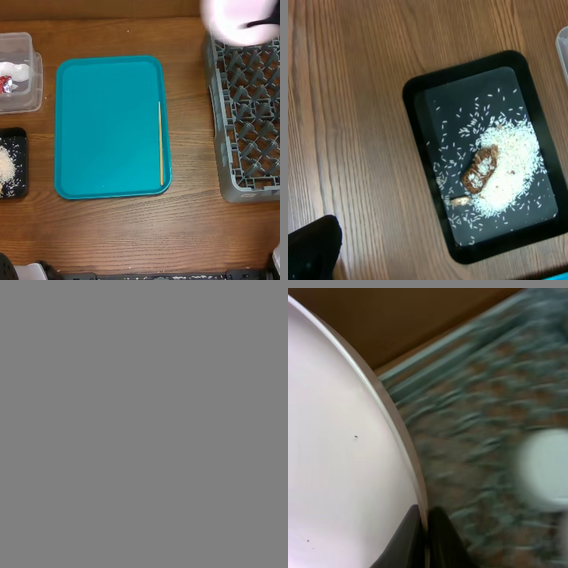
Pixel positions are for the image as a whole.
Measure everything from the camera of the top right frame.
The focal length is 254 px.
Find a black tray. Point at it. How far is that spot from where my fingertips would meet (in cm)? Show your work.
Where the fingertips would meet: pixel (459, 230), depth ≈ 9.5 cm
Black tray: pixel (422, 94), depth ≈ 39.6 cm
Ahead = object depth - fingertip depth = 39.6 - 9.5 = 30.1 cm
Right of the fingertips ≈ -6.1 cm
Down from the fingertips ≈ -10.6 cm
Straight-line distance = √(ahead² + right² + down²) = √(30.1² + (-6.1)² + (-10.6)²) = 32.5 cm
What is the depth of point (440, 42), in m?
0.40
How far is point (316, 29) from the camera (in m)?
0.40
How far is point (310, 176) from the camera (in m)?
0.39
